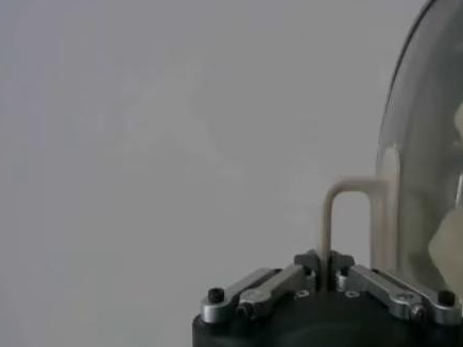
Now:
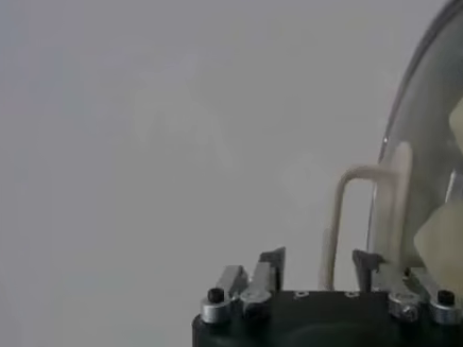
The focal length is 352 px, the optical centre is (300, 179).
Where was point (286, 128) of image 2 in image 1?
[283, 138]
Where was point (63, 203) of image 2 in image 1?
[63, 239]
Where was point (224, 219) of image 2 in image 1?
[229, 238]
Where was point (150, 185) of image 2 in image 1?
[150, 211]
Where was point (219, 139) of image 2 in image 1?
[215, 156]
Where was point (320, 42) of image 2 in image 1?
[308, 46]
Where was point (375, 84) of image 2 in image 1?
[370, 81]
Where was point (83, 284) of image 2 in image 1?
[92, 321]
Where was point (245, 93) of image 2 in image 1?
[237, 107]
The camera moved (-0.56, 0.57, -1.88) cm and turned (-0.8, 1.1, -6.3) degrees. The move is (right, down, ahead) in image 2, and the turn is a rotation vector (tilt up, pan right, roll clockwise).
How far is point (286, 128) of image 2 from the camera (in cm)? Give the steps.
Same point in image 1: (283, 138)
Lens distortion: small
Corrected for the turn = (283, 138) rotated by (0.8, -1.1, 6.3) degrees = (281, 131)
Shift in x = 281 − 286 = -5 px, too small to triangulate
Depth ≈ 51.1 cm
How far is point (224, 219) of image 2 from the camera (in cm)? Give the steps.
Same point in image 1: (229, 238)
Lens distortion: small
Corrected for the turn = (229, 238) rotated by (0.8, -1.1, 6.3) degrees = (216, 225)
Shift in x = 216 − 224 = -8 px, too small to triangulate
Depth ≈ 49.9 cm
